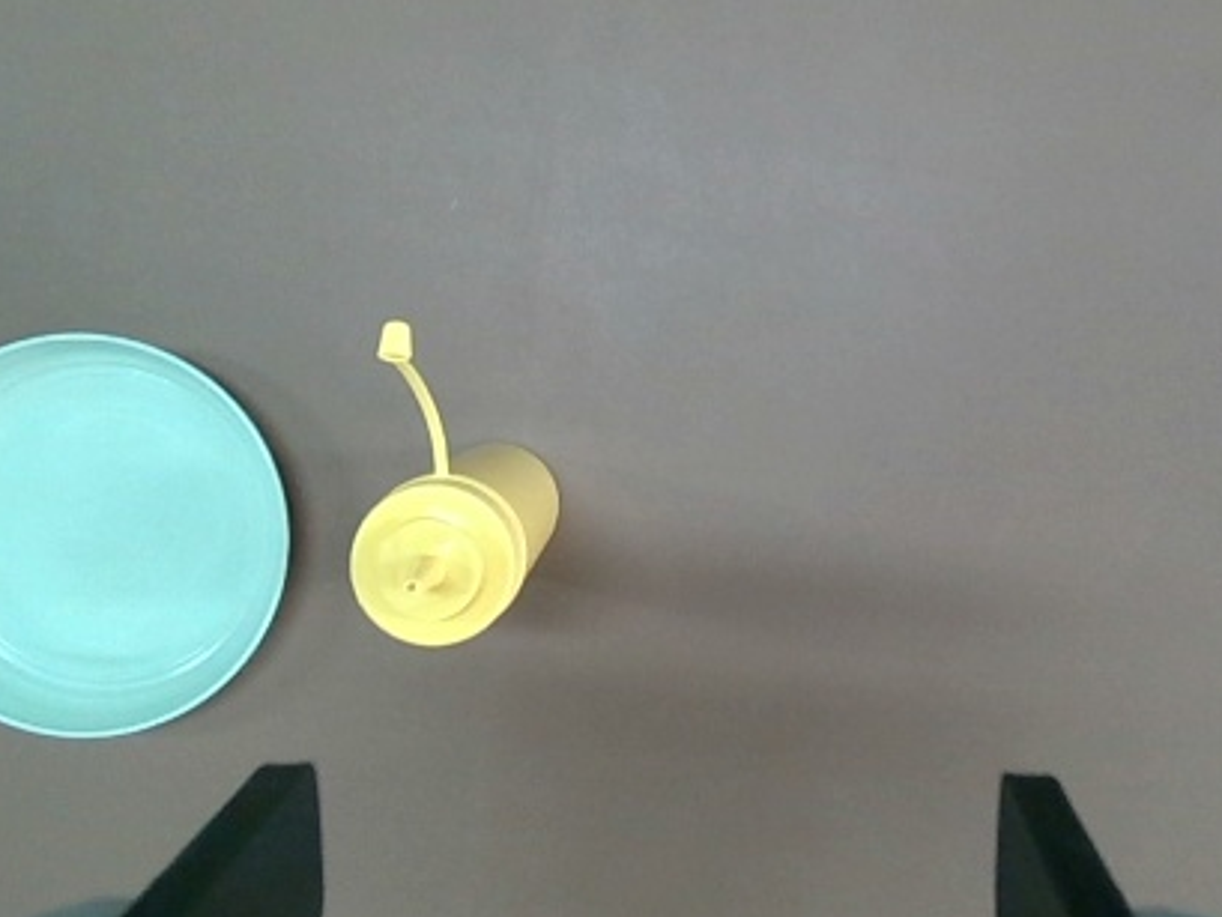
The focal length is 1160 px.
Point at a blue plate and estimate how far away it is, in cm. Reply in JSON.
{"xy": [76, 494], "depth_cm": 57.5}
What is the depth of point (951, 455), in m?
0.603
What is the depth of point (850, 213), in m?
0.596
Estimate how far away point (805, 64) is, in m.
0.593
